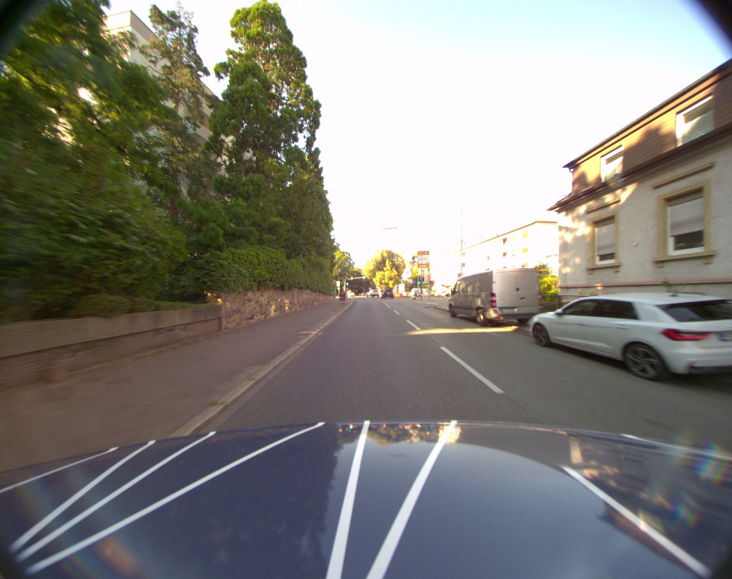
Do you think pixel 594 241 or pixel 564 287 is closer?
pixel 594 241

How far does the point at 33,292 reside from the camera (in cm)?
395

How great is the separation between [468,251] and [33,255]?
228ft

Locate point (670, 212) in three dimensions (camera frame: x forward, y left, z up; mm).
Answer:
(8780, -10341, 2732)

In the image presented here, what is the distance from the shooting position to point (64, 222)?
12.7ft

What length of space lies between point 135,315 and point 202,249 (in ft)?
25.1

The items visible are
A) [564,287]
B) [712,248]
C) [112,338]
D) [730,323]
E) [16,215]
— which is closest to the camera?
[16,215]

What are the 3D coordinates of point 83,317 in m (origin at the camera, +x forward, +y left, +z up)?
(4.42, 4.88, -0.42)

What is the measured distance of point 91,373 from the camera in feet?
15.0

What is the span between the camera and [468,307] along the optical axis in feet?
39.9

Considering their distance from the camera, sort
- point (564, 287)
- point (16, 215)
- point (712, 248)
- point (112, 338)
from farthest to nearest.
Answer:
1. point (564, 287)
2. point (712, 248)
3. point (112, 338)
4. point (16, 215)

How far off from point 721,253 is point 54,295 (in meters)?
15.5

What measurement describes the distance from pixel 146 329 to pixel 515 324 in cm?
1249

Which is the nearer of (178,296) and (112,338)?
(112,338)

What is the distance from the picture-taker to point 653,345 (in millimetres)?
4189

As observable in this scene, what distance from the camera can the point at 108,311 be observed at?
4719mm

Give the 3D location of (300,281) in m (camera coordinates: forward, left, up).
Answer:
(17.06, 4.41, 0.74)

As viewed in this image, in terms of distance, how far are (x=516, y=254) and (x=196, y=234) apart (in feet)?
161

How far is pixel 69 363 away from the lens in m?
4.23

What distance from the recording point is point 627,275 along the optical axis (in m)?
10.1

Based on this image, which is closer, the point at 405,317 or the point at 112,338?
the point at 112,338

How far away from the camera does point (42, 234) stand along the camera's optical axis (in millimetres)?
3623

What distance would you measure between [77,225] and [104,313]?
157 centimetres
